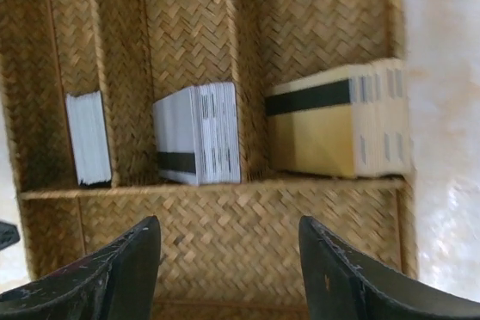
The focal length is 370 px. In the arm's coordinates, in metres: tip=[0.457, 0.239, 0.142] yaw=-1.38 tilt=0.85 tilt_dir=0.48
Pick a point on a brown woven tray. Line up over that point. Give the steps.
Brown woven tray: at (136, 30)
Going straight down, the gripper lands at: (283, 190)
Offset right in the image: about -0.101 m
Offset up in the image: about 0.110 m
Image right, in the arm's axes = (cos(yaw), sin(yaw)) = (cos(-1.38), sin(-1.38)) = (0.190, -0.982)
Image up, in the arm's axes = (-sin(yaw), cos(yaw)) = (0.982, 0.190)
Move = offset right * image right + offset up * image up = -0.101 * (0.190, -0.982) + 0.110 * (0.982, 0.190) = (0.089, 0.120) m
New position = tip + move = (0.457, 0.239) + (0.089, 0.120) = (0.546, 0.359) m
Distance to move = sqrt(0.089^2 + 0.120^2) = 0.149 m
Already lined up (within 0.02 m)? 0.149 >= 0.02, so no
